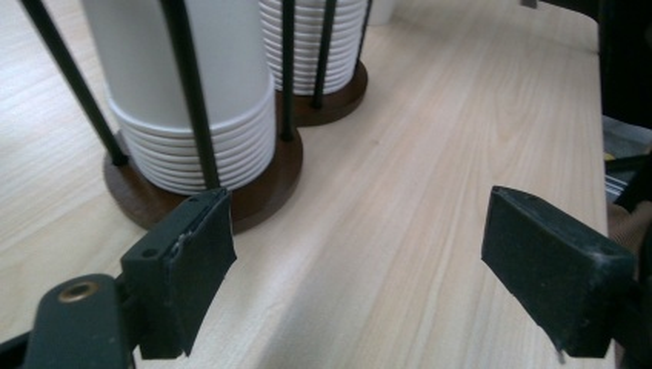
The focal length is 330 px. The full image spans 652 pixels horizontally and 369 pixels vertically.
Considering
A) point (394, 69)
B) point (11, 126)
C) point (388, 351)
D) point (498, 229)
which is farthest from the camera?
point (394, 69)

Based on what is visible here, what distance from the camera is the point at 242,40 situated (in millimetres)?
126

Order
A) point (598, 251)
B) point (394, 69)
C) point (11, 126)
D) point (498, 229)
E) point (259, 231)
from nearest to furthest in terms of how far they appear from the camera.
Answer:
point (598, 251), point (498, 229), point (259, 231), point (11, 126), point (394, 69)

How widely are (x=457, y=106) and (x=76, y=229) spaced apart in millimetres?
264

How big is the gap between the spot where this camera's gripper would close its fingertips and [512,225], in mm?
48

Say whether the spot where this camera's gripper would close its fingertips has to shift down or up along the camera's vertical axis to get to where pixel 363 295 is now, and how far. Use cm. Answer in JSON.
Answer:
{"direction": "down", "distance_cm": 4.5}

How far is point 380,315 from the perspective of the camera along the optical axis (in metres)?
0.152

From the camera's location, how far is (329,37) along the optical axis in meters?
0.186

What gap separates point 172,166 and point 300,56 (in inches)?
4.16

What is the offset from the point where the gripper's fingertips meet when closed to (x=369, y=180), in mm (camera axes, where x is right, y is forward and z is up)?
(17, 91, 10)

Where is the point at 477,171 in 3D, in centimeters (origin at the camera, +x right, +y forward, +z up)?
(10.0, 22.1, 0.9)

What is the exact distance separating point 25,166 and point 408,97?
0.827ft

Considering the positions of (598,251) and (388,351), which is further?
(388,351)

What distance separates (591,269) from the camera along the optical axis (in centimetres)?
6.1

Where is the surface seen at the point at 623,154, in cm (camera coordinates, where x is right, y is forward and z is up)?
(115.0, 128.1, 11.8)

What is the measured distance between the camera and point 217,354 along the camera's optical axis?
133 mm

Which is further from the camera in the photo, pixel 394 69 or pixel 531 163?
pixel 394 69

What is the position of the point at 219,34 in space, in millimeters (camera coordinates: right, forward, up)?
(-38, 117, 53)

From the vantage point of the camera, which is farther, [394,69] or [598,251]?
[394,69]

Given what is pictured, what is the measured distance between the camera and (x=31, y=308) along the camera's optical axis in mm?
136

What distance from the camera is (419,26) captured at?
0.355 metres

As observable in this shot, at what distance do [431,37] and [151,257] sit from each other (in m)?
0.354

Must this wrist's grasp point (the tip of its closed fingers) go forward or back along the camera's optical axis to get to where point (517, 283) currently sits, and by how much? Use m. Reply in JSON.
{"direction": "back", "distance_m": 0.030}

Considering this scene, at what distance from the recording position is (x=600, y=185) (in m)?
0.227

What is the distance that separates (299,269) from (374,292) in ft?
0.123

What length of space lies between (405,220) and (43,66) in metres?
0.270

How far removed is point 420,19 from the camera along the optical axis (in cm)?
36.9
